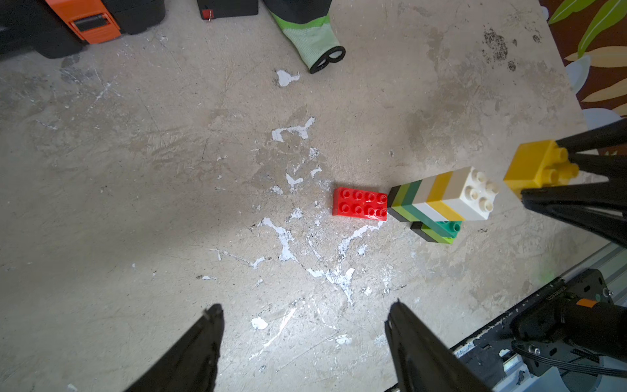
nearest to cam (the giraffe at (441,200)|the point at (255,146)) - The giraffe at (441,200)
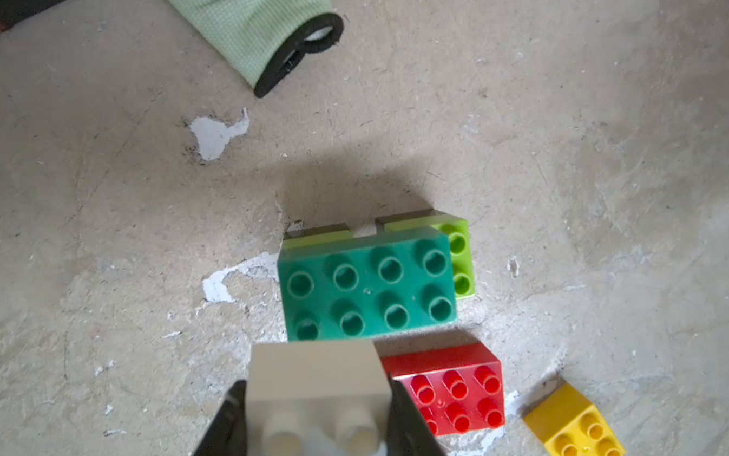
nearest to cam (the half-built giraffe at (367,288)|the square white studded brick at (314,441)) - The square white studded brick
